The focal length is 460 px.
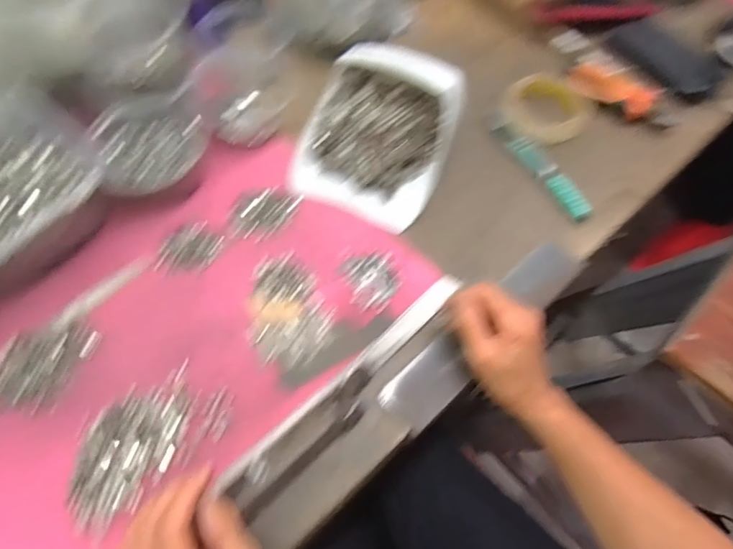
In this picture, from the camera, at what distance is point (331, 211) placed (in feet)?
1.642

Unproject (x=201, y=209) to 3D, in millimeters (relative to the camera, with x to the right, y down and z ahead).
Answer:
(-186, -73, 522)

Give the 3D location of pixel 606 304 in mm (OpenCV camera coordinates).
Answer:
(508, 63, 983)

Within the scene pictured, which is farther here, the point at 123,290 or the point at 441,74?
the point at 441,74

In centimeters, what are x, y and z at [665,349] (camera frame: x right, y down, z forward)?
(31.5, 7.9, 48.9)

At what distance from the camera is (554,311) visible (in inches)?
42.68

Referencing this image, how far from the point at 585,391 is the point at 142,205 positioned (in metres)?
0.593

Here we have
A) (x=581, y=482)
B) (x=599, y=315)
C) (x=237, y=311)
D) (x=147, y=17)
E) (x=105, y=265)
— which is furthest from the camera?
(x=599, y=315)

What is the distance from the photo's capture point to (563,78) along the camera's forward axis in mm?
608

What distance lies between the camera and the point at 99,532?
354mm

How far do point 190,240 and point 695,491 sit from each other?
3.793ft

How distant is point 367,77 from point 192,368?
36.0 centimetres

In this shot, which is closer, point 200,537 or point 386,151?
point 200,537

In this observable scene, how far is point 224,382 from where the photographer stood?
0.407 metres

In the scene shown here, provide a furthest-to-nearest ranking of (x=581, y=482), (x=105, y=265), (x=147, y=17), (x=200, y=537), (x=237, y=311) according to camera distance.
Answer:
(x=147, y=17) > (x=105, y=265) > (x=237, y=311) > (x=581, y=482) > (x=200, y=537)

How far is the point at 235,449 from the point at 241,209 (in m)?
0.243

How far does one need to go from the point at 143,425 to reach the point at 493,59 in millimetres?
615

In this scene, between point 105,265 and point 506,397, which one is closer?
point 506,397

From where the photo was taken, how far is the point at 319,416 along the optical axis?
38.8 cm

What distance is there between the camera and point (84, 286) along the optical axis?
0.474m

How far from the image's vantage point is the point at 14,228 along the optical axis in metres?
0.423

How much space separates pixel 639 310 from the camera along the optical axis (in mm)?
932

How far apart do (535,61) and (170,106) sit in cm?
47.2
